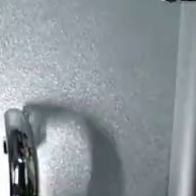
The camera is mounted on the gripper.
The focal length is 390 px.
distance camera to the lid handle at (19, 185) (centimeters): 13.5
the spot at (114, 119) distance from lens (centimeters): 17.1
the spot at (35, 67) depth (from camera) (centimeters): 17.2
